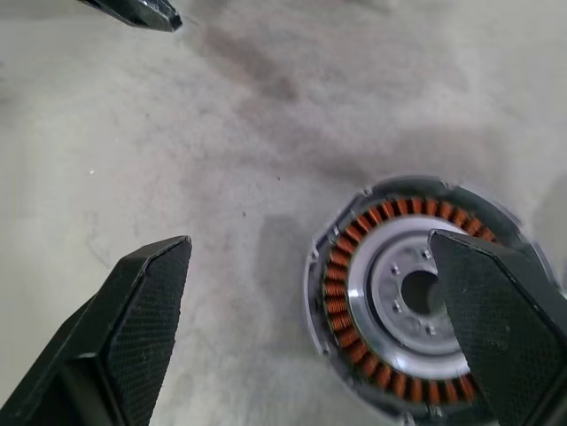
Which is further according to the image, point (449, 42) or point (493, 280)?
point (449, 42)

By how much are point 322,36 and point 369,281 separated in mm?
139

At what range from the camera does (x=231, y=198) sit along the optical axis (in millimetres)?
168

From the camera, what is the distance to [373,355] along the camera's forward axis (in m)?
0.144

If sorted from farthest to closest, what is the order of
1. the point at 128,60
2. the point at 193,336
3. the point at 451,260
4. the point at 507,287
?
1. the point at 128,60
2. the point at 193,336
3. the point at 451,260
4. the point at 507,287

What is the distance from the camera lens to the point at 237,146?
0.177 metres

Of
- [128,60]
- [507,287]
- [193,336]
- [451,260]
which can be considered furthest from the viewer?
[128,60]

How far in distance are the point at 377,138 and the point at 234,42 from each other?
0.097 m

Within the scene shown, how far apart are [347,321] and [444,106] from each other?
0.124 meters

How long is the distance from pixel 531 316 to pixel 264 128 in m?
0.144

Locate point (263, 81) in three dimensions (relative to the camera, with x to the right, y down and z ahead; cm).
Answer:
(-0.9, -7.1, 18.9)

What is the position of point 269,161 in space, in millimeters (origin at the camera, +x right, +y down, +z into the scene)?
(-5, -26, 174)

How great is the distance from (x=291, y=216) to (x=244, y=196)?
0.024 m

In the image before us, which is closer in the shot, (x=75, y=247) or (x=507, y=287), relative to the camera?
(x=507, y=287)

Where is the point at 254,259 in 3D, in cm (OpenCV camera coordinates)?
(-1.1, 2.0, 15.8)

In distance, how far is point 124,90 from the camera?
18.6cm

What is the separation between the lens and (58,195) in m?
0.168

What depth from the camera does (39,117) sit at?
0.593 feet

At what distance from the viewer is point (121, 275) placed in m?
0.070

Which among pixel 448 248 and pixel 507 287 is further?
pixel 448 248

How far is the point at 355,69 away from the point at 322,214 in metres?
0.087

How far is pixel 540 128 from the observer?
18.3 centimetres

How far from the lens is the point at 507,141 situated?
0.180m
